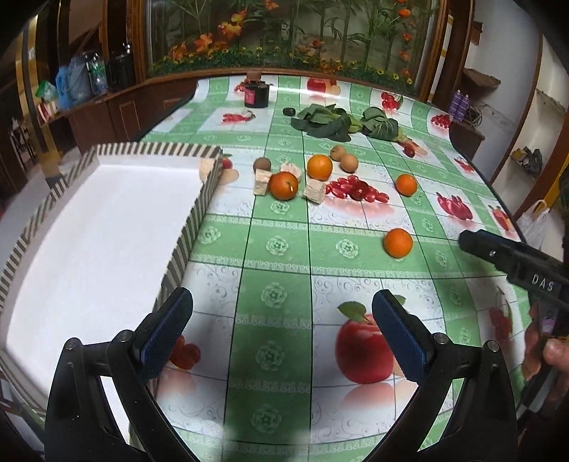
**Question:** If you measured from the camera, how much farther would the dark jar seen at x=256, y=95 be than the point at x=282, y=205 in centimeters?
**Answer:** 17.8 centimeters

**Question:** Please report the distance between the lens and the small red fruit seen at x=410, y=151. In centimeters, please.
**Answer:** 36.1 centimeters

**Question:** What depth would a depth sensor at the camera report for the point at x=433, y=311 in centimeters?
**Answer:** 16.5 centimeters

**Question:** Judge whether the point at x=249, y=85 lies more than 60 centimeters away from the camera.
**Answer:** Nope

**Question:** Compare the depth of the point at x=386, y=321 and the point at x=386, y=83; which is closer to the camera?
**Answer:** The point at x=386, y=321

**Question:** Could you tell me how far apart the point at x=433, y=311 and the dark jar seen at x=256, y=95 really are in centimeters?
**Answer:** 50.1 centimeters

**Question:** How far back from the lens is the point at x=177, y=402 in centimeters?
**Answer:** 10.6 centimeters

